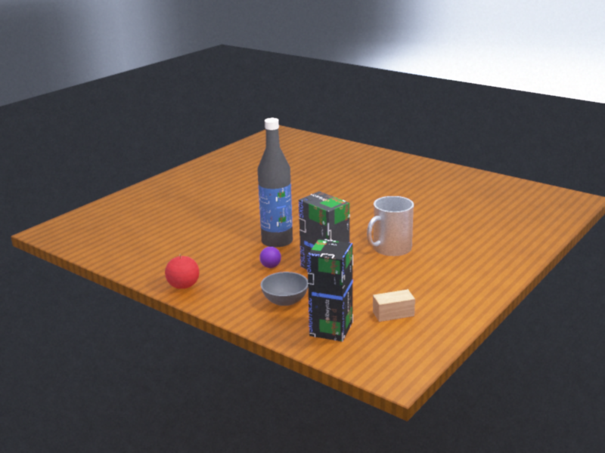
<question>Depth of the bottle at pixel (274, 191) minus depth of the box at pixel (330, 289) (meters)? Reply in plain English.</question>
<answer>0.34m farther.</answer>
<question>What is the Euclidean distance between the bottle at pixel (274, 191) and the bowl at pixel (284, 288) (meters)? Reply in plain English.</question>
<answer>About 0.25m.</answer>
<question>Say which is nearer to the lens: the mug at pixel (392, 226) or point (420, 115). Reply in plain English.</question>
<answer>That would be the mug at pixel (392, 226).</answer>
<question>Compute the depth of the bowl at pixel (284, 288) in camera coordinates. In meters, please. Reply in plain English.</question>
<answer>The depth is 1.62m.</answer>
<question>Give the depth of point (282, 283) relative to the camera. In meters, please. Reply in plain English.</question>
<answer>It's roughly 1.62m from the lens.</answer>
